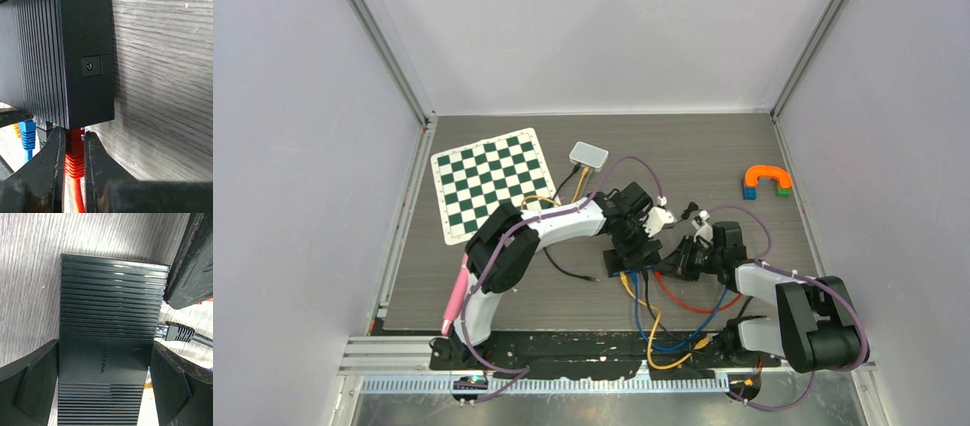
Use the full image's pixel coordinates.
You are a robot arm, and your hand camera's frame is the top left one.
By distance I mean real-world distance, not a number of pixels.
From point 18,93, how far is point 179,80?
0.097 m

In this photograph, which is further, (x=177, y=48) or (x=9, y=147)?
(x=9, y=147)

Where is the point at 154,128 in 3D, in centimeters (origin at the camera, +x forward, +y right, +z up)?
(13.0, 2.2, -1.0)

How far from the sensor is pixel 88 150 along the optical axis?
0.109 meters

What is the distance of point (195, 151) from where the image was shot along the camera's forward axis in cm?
11.7

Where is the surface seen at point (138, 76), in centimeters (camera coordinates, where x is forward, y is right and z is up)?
(12.8, 1.4, 1.4)

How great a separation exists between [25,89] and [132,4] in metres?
0.076

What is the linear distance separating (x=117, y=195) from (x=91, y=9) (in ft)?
0.336

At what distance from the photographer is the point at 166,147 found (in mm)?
128

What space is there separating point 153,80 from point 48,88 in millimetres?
51

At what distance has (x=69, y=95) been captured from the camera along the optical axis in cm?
12.2

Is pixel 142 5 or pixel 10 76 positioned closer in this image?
pixel 142 5

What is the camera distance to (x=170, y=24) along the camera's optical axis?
0.352 feet

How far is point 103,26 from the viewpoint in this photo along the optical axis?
126mm

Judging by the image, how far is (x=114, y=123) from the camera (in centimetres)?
15.2

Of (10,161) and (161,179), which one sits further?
(10,161)

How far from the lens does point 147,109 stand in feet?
0.426
